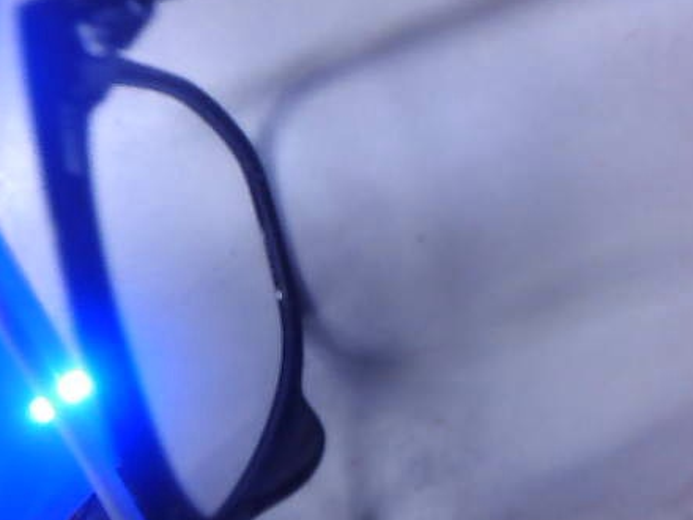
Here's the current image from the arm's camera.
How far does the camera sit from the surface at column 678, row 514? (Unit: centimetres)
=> 11.8 cm
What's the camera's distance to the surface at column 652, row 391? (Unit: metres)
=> 0.115 m
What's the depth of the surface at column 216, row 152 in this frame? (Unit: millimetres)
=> 125 mm
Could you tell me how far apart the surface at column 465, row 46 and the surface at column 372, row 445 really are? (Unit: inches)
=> 2.8 in
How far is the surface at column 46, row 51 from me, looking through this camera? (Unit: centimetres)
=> 12.9 cm
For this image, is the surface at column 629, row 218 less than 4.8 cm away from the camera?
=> No
